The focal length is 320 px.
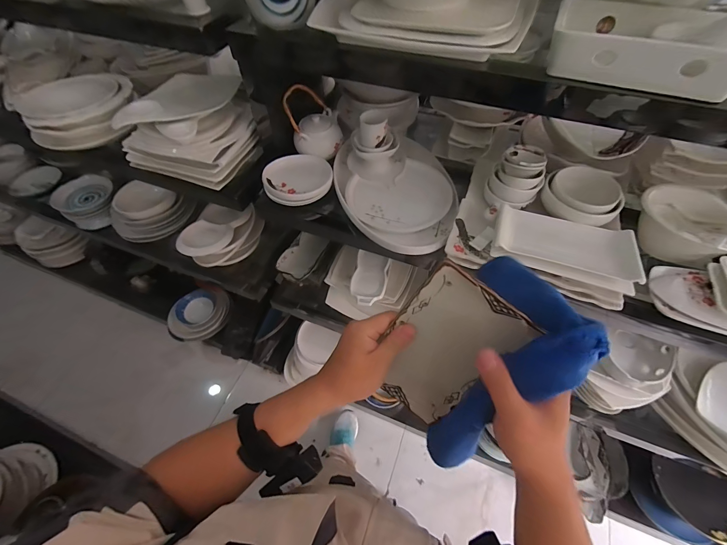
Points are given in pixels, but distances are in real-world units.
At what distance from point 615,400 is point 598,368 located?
103 millimetres

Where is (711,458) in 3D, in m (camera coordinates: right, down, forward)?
(0.841, 0.450, 0.773)

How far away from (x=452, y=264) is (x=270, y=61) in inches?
65.34

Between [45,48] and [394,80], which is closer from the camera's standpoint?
[45,48]

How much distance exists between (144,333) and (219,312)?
0.754 meters

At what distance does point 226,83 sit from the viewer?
994 millimetres

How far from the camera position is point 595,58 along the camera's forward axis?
43.2 cm

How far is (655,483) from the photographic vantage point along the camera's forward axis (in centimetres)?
103.8

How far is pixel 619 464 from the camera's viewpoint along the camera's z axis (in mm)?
1136

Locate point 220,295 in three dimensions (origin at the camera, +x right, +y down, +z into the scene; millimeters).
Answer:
(-657, 107, 1468)

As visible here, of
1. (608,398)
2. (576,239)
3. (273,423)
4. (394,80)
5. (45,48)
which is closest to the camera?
(273,423)

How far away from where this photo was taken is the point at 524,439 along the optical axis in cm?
25.8

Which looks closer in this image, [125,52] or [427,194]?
[427,194]

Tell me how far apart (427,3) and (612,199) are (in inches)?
20.27

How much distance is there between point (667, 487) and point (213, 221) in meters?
1.745

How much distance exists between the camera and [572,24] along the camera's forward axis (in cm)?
50.0

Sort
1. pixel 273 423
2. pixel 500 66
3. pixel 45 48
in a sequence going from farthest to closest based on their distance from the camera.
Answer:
pixel 45 48, pixel 500 66, pixel 273 423

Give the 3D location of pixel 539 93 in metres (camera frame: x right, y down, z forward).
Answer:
(0.413, -0.419, 0.749)

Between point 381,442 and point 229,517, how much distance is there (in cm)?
121.7

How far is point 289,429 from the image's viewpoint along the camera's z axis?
0.342 metres

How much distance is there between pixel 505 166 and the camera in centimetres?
68.7

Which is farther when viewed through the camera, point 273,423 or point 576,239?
point 576,239

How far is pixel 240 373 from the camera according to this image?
158.7 centimetres
